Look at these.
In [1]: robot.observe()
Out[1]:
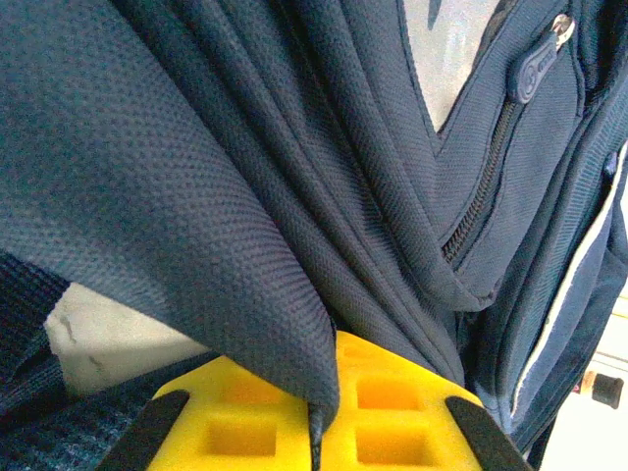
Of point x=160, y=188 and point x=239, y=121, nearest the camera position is point x=160, y=188.
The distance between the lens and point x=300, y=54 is 80 millimeters.
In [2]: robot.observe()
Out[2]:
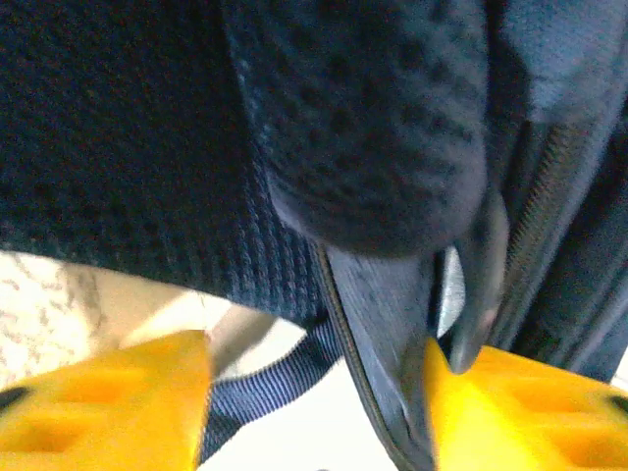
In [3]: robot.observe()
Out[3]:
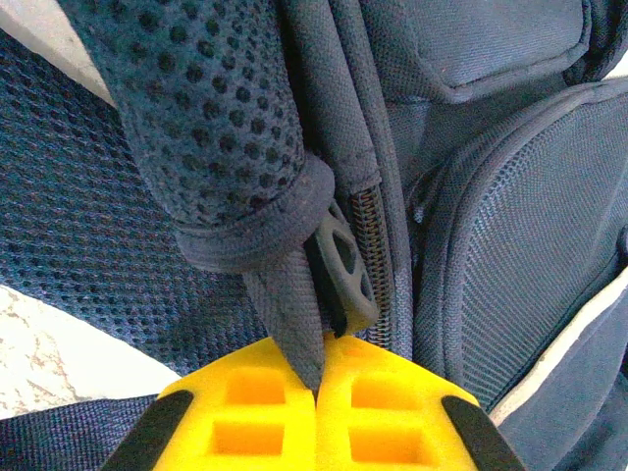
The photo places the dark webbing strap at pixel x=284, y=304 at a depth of 67 millimeters.
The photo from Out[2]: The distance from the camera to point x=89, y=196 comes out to 63 millimeters.
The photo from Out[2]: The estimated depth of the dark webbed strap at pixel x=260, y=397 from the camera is 112 millimeters.
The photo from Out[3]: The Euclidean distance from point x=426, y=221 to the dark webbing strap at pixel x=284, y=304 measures 62 millimeters.
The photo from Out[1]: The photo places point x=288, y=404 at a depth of 62 millimeters.
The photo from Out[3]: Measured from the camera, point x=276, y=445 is 60 millimeters away.
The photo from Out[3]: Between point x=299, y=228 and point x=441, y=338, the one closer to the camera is point x=299, y=228.
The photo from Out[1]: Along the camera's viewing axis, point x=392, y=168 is 94 millimeters out.
